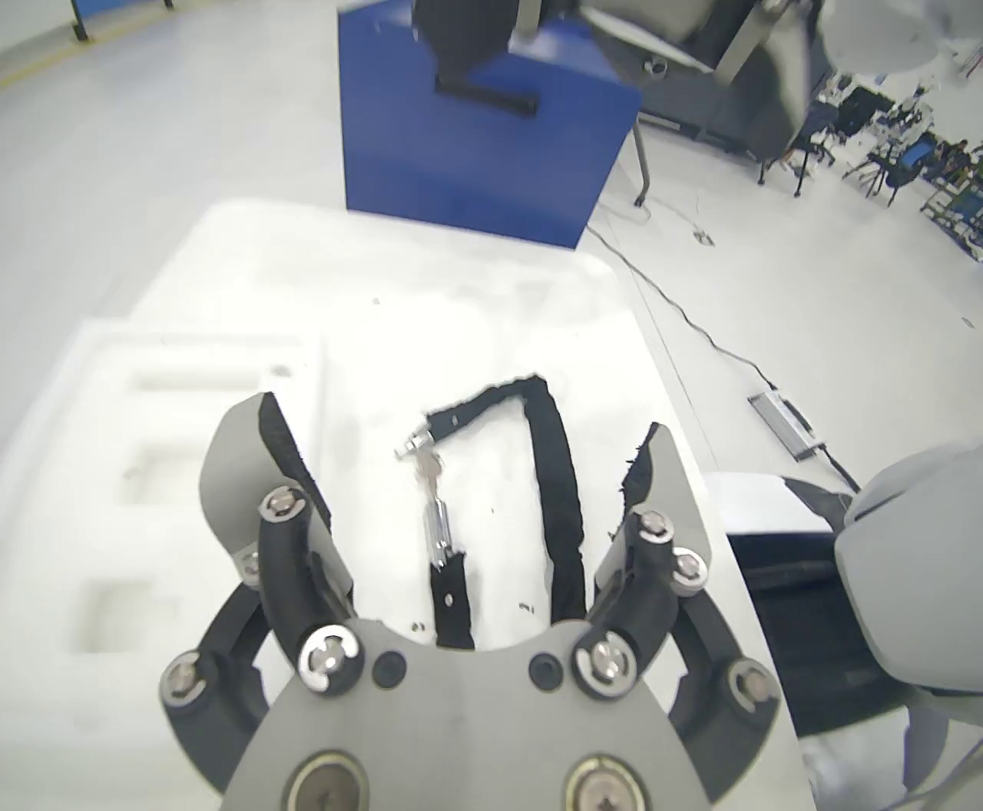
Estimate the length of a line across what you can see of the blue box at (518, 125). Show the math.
Actual size ≈ 40.4 cm
Opposite edges: (340, 94), (622, 144)
Apparent size = √((622 - 340)² + (144 - 94)²) = 286 px
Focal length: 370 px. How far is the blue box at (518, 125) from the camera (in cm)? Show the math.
Distance = focal length × actual size / apparent size = 370 × 40.4 / 286 = 52.3 cm
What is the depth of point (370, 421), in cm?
34.1
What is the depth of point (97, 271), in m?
1.136
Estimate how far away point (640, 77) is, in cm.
174.7
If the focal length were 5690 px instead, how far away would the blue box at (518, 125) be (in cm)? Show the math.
Distance = focal length × actual size / apparent size = 5690 × 40.4 / 286 = 803.8 cm
